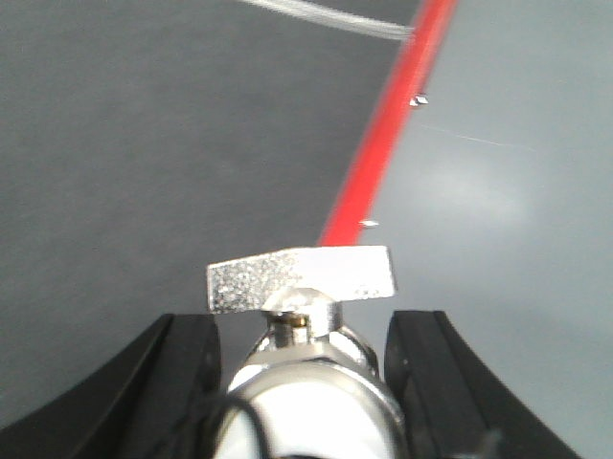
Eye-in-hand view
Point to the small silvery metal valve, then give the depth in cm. 306,374, 9.5 cm
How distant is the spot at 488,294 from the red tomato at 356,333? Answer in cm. This photo doesn't show any red tomato.
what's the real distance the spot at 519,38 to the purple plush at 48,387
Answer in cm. No purple plush in view, so I can't say.
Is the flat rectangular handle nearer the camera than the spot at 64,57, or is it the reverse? Closer: the flat rectangular handle
